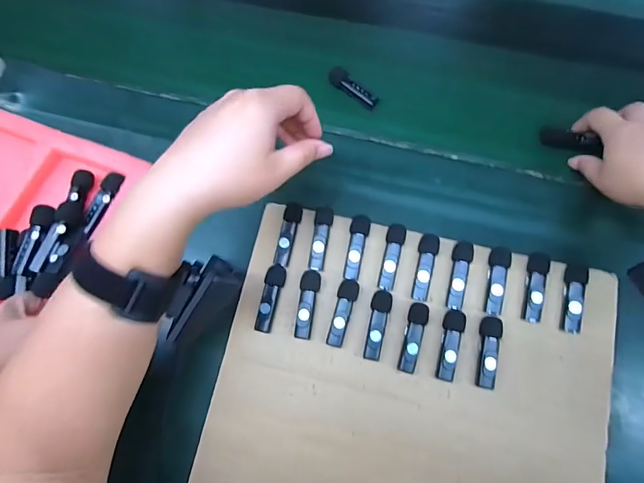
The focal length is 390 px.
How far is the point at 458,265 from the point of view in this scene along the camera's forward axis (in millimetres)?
378

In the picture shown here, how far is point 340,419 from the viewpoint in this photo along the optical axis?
14.32 inches

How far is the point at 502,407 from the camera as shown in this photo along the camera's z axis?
359 millimetres

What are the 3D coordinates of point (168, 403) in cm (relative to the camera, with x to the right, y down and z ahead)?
(-14.5, 15.2, 37.0)

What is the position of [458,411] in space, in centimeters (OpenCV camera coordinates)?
(12.6, 15.6, 36.1)

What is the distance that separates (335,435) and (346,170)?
26.0 centimetres

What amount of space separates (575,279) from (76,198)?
18.93 inches

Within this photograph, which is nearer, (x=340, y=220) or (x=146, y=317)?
(x=146, y=317)

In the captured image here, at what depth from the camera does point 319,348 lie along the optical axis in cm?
37.6

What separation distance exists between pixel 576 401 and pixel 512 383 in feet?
0.188

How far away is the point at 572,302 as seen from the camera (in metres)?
0.361

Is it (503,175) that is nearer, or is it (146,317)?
(146,317)

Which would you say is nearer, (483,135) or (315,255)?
(315,255)

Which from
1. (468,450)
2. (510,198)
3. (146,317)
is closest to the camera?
(146,317)

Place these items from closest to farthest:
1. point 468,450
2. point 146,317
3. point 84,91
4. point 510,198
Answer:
point 146,317, point 468,450, point 510,198, point 84,91

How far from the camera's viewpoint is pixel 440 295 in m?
0.379

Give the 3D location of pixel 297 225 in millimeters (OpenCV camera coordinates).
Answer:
(-25, -16, 396)

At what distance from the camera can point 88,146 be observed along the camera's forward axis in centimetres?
40.8

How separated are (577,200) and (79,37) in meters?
0.650

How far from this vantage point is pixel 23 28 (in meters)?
0.475

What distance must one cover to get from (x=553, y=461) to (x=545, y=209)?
23.2 cm

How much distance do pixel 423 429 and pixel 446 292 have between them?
0.127 m

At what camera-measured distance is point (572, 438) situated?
350mm
